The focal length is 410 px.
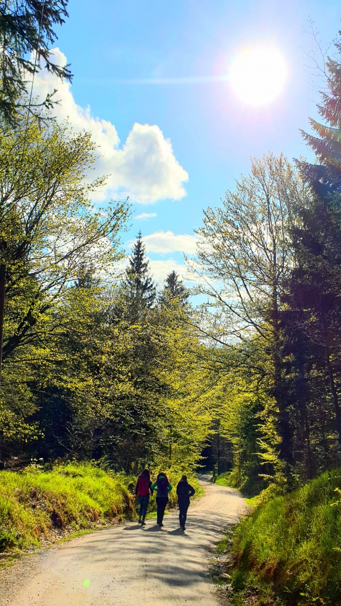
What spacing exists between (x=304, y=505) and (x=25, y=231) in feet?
33.2

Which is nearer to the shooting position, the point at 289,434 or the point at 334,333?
the point at 334,333

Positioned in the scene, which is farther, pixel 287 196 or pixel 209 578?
pixel 287 196

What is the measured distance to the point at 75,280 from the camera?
12685mm

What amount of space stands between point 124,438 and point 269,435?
767cm

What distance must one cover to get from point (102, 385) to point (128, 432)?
5.94 metres

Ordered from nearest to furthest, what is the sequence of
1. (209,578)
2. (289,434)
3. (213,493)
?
(209,578)
(289,434)
(213,493)

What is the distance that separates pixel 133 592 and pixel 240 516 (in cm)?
1242

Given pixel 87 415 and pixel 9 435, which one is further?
pixel 87 415

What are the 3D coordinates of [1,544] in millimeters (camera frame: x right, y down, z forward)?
(-3612, 5169, 8306)

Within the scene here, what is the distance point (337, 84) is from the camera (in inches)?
458

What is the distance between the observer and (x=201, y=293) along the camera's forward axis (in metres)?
15.9

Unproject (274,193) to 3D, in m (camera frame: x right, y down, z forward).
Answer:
(3.93, -4.11, 15.79)

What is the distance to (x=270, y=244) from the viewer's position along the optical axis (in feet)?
50.6

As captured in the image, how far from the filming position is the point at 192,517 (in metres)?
17.1

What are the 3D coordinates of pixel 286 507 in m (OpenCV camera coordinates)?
(2.32, 4.10, 7.88)

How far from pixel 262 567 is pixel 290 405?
6644 millimetres

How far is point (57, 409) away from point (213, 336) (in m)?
21.7

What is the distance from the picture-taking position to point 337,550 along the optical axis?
5.19 meters

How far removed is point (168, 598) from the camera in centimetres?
590

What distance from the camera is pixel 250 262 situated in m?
15.4

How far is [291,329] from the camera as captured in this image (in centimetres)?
1268

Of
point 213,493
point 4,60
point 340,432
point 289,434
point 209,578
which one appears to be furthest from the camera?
point 213,493
